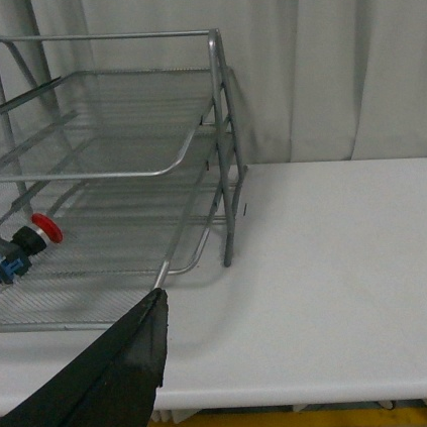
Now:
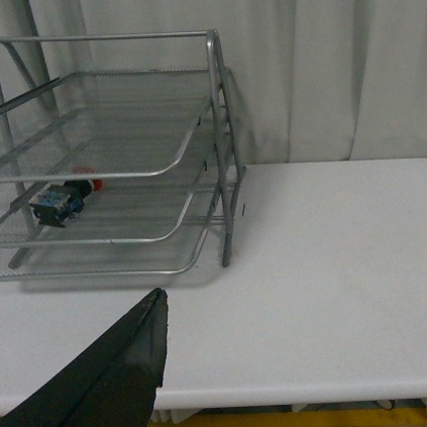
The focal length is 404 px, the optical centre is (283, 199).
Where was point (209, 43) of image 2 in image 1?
[211, 43]
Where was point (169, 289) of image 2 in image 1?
[169, 289]
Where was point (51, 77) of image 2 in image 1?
[53, 76]
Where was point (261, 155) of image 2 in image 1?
[263, 155]
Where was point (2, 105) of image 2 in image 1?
[4, 104]
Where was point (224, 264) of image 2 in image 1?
[226, 264]
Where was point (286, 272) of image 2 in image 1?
[287, 272]
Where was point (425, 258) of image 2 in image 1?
out of view
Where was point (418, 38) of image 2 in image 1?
[420, 38]
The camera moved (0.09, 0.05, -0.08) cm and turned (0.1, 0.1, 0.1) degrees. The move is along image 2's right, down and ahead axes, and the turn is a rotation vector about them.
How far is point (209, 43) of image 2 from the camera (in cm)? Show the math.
Match in image 1: (211, 43)
Lens distortion: small
With the camera's turn undone = (211, 43) rotated by (-0.1, -0.1, -0.1) degrees = (210, 44)
Parallax in x = 210 - 209 = 1 px, too small to triangulate
Depth ≈ 48.0 cm
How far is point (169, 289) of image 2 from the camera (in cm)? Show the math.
Match in image 1: (169, 289)
Lens distortion: small
With the camera's turn undone = (169, 289) rotated by (-0.1, -0.1, -0.1) degrees = (168, 290)
Parallax in x = 168 - 169 = -1 px, too small to triangulate
Depth ≈ 48.0 cm
